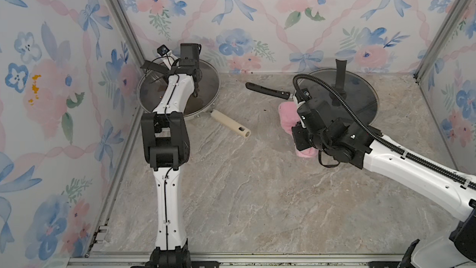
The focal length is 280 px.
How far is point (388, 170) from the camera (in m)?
0.52
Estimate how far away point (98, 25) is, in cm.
92.2
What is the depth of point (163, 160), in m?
0.66
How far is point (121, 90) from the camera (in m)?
1.05
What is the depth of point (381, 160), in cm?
51.4
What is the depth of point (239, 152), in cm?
100.1
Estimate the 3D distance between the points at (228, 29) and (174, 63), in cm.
31.4
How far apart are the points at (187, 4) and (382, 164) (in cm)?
84.8
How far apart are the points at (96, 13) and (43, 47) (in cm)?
27.9
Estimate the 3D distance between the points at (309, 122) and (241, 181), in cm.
43.1
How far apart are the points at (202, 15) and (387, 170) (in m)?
0.83
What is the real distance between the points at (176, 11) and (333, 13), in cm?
57.7
